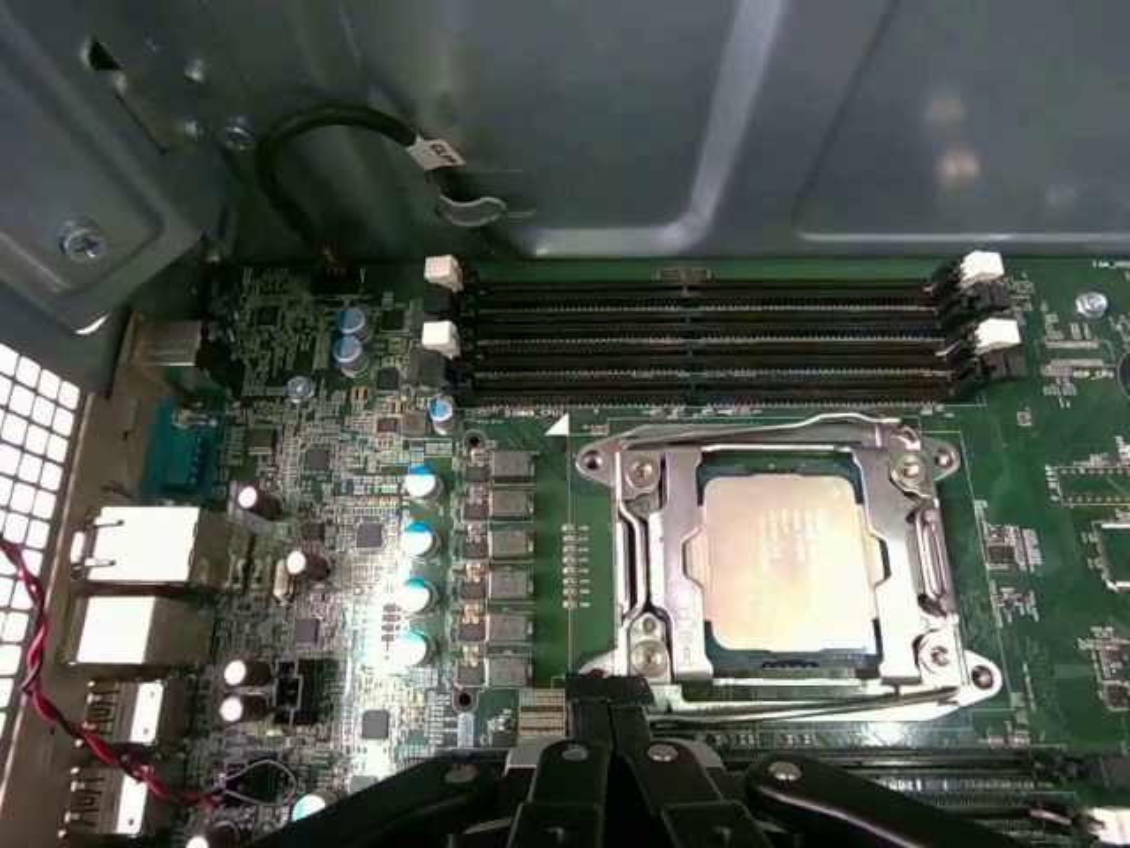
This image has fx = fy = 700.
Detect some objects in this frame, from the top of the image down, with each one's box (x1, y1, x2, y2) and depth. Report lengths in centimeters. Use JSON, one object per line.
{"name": "black cable", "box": [254, 104, 459, 269], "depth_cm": 15.2}
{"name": "green motherboard", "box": [189, 258, 1130, 844], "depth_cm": 18.0}
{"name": "black RAM slot", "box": [468, 279, 934, 307], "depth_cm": 20.1}
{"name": "cylindrical capacitor", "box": [335, 306, 373, 343], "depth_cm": 19.5}
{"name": "black RAM slot", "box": [464, 309, 939, 341], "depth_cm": 19.7}
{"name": "cylindrical capacitor", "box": [332, 336, 369, 378], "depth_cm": 19.1}
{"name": "black RAM slot", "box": [473, 337, 946, 373], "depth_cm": 19.5}
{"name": "cylindrical capacitor", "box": [286, 375, 316, 405], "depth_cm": 19.5}
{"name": "cylindrical capacitor", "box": [427, 396, 459, 435], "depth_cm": 18.5}
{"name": "metal CPU socket bracket", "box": [576, 413, 1001, 721], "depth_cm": 17.1}
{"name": "cylindrical capacitor", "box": [403, 465, 443, 504], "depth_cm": 17.9}
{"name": "cylindrical capacitor", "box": [237, 484, 282, 521], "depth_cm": 17.4}
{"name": "cylindrical capacitor", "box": [401, 521, 440, 560], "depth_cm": 17.4}
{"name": "cylindrical capacitor", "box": [286, 549, 330, 581], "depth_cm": 17.0}
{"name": "cylindrical capacitor", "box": [397, 578, 438, 615], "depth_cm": 17.0}
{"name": "cylindrical capacitor", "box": [392, 631, 434, 668], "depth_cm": 16.7}
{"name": "cylindrical capacitor", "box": [222, 659, 274, 687], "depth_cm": 16.0}
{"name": "cylindrical capacitor", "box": [219, 694, 270, 724], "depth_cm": 15.9}
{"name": "cylindrical capacitor", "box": [291, 788, 337, 822], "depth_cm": 15.7}

